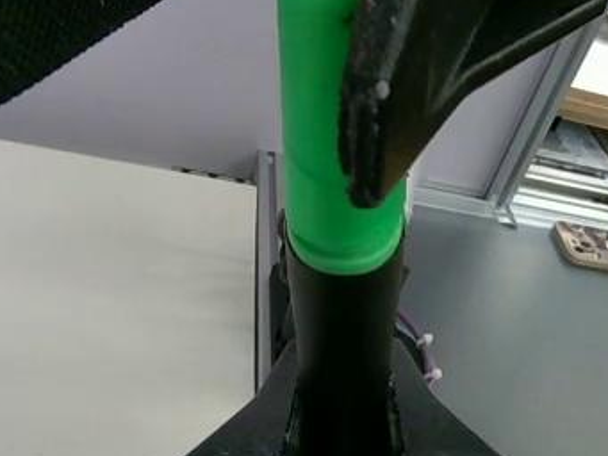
the bright green chunky plastic cap near (316, 105) distance from lens	77 mm.
the black-barrelled stubby highlighter pen near (343, 364) depth estimate	100 mm.
which nearer the surface at (287, 405) vs the surface at (200, 189)	The surface at (287, 405).
distance from the black-barrelled stubby highlighter pen near (343, 364) to the bright green chunky plastic cap near (316, 105)	40 mm.
depth of the surface at (157, 323)	563 mm.
distance from the surface at (569, 451) to the surface at (157, 323)	353 mm.
